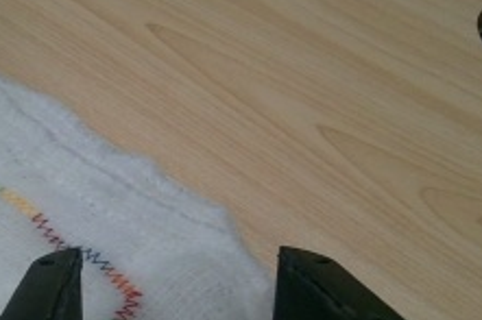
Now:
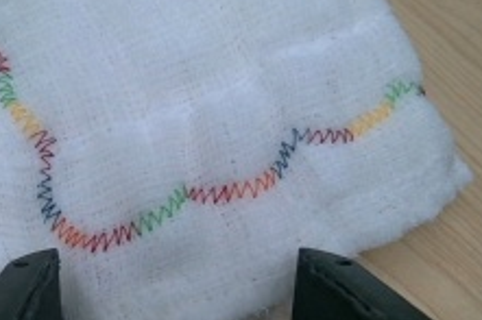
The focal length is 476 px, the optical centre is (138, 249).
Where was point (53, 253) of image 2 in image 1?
on the gripper
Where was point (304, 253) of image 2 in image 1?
on the gripper
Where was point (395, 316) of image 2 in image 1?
on the gripper
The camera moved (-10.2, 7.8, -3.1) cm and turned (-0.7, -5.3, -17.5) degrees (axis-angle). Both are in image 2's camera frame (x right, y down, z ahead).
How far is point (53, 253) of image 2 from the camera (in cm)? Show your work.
In image 1: it moves with the camera, so can't triangulate
Estimated depth ≈ 8.8 cm
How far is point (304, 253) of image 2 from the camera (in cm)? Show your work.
In image 1: it moves with the camera, so can't triangulate
Estimated depth ≈ 8.8 cm
